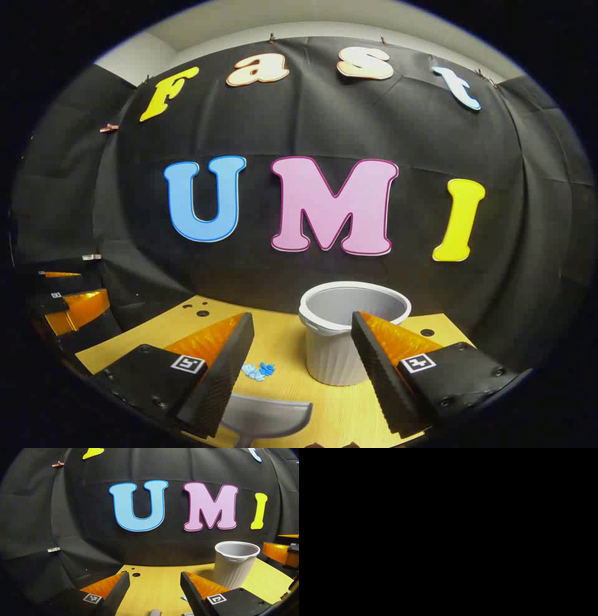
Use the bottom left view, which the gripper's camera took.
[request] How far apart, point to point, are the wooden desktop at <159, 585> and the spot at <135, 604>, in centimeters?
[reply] 20.0 centimetres
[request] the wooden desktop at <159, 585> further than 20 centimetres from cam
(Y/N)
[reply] Y
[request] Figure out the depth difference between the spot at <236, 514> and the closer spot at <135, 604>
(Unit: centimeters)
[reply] 14.2 centimetres
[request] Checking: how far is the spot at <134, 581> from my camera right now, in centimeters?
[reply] 58.1 centimetres
